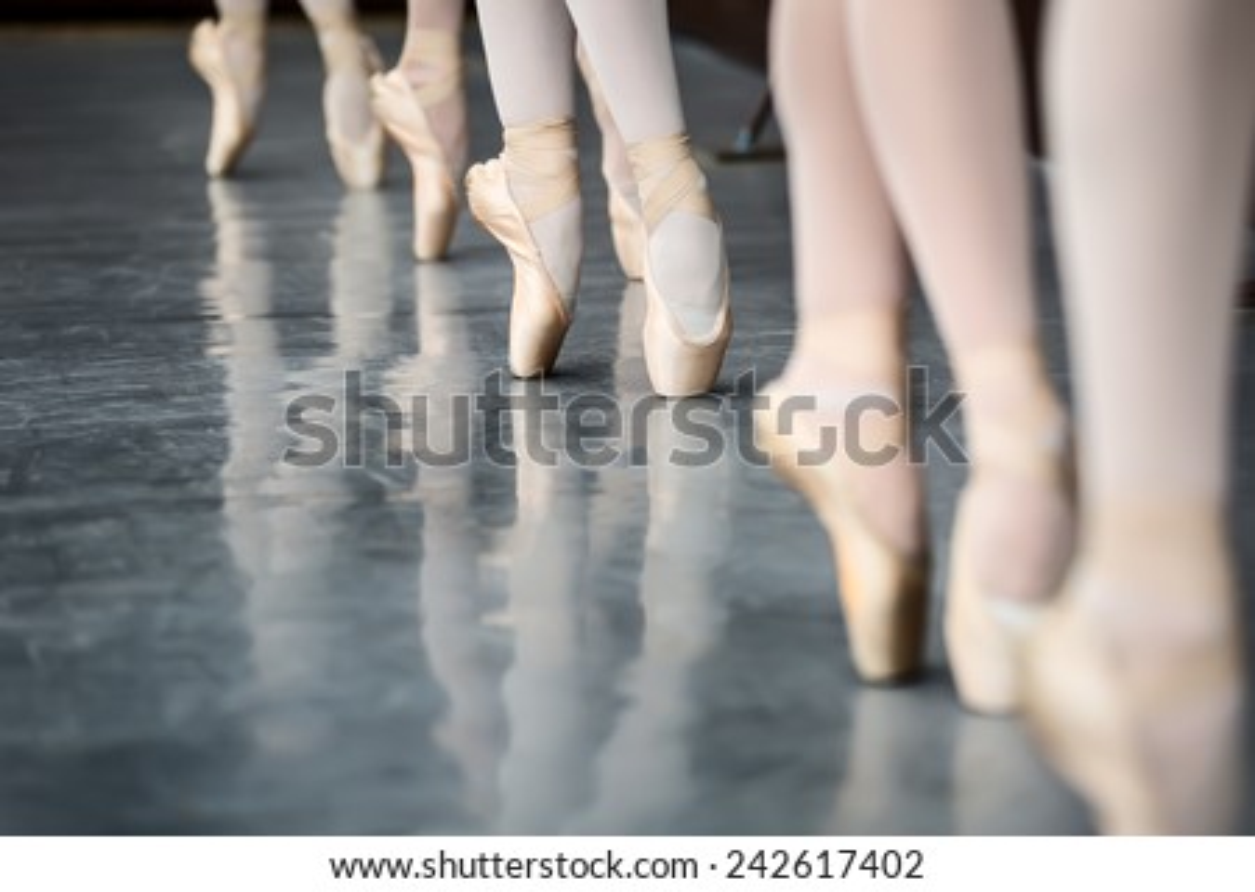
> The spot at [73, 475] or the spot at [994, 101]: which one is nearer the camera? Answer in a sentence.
The spot at [994, 101] sits closer.
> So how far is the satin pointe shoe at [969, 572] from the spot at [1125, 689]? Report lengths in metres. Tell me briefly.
~0.28 meters
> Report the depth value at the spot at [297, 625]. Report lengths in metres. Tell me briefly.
Around 2.55 meters.
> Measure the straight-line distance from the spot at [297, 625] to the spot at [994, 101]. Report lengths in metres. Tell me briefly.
About 0.60 meters.
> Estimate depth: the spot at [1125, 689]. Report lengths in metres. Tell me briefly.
Maybe 2.00 meters.
